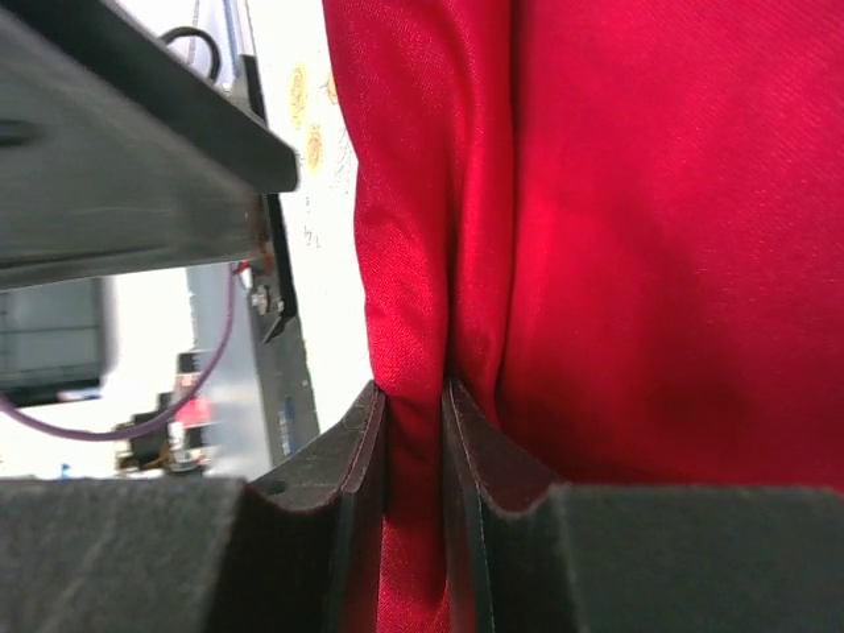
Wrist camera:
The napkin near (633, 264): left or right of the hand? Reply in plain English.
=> Relative to my fingers, the napkin near (633, 264) is on my right.
